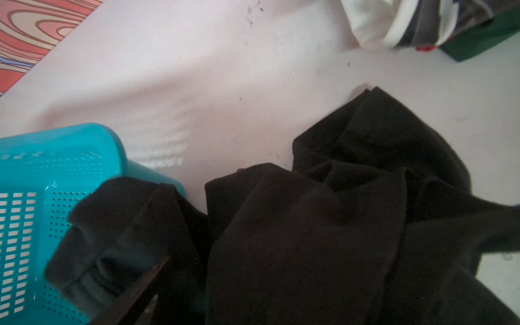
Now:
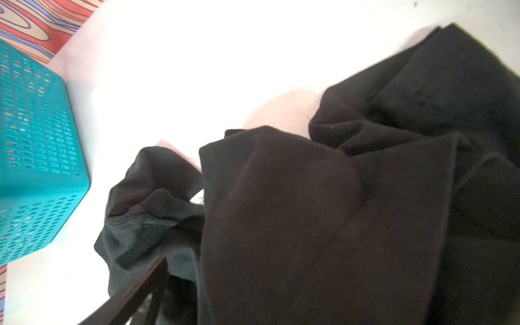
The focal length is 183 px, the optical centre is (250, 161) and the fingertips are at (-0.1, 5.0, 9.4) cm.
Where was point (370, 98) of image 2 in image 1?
[332, 142]
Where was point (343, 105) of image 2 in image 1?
[312, 152]
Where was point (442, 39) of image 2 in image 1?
[373, 98]
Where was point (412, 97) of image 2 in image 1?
[364, 141]
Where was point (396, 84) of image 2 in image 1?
[350, 131]
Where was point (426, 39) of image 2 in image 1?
[361, 98]
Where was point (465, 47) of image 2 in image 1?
[391, 104]
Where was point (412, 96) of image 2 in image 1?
[364, 140]
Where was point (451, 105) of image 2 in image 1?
[392, 146]
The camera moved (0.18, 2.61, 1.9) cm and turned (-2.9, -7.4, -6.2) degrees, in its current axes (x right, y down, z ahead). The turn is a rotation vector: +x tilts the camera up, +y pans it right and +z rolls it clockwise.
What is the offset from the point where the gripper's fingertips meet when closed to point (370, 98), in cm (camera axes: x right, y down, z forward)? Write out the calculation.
In image 1: (332, 142)
Lens distortion: small
Without the rotation = (332, 142) rotated by (2.9, 7.4, 6.2) degrees = (365, 142)
Parallax in y = 142 - 98 = 44 px
Pixels from centre = 142 - 161 = -19 px
Depth = (focal length * move down - pixels from centre * move ahead) / parallax = (183 * 2.61 - (-19) * 1.9) / 44 = (477.63 - (-36.1)) / 44 = 513.73 / 44 = 11.7 cm
Right of the camera: about 7.7 cm
Down from the camera: about -3.8 cm
Offset = (right, down, depth) - fingertips = (7.7, -3.8, 11.7) - (-0.1, 5.0, 9.4) = (7.8, -8.8, 2.3) cm
Between the fingers? no
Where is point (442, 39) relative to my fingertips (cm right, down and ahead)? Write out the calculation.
In image 1: (373, 98)
Lens distortion: small
Without the rotation = (373, 98) rotated by (2.9, 7.4, 6.2) degrees = (421, 97)
Parallax in y = 97 - 39 = 58 px
Pixels from centre = 97 - 161 = -64 px
Depth = (focal length * move down - pixels from centre * move ahead) / parallax = (183 * 2.61 - (-64) * 1.9) / 58 = (477.63 - (-121.6)) / 58 = 599.23 / 58 = 10.3 cm
Right of the camera: about 10.9 cm
Down from the camera: about -6.5 cm
Offset = (right, down, depth) - fingertips = (10.9, -6.5, 10.3) - (-0.1, 5.0, 9.4) = (11.0, -11.5, 0.9) cm
Between the fingers? no
